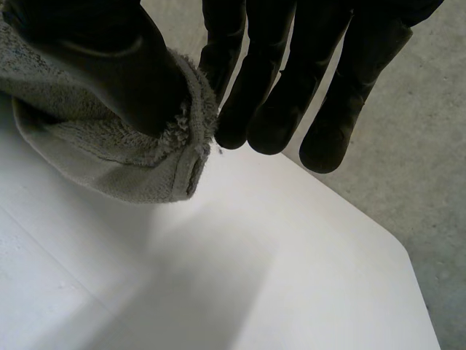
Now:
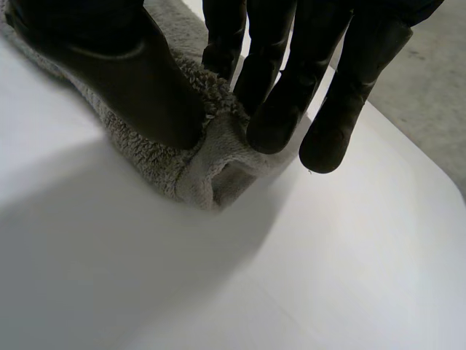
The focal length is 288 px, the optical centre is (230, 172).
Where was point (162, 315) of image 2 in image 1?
out of view
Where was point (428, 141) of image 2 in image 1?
[372, 208]
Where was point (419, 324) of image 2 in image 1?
out of view
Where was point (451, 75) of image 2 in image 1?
[376, 154]
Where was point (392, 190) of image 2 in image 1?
[337, 268]
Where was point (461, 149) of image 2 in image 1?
[400, 213]
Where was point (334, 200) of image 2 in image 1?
[282, 291]
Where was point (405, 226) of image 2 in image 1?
[351, 301]
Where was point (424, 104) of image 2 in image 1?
[361, 178]
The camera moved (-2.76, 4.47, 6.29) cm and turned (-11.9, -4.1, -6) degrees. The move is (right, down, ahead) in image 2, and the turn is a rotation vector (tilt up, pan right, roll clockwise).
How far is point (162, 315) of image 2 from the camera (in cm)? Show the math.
Match in image 1: out of view, so can't triangulate
Depth by eye: about 14.7 cm
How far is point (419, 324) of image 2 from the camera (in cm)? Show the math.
Match in image 1: out of view, so can't triangulate
Depth by eye: about 25.1 cm
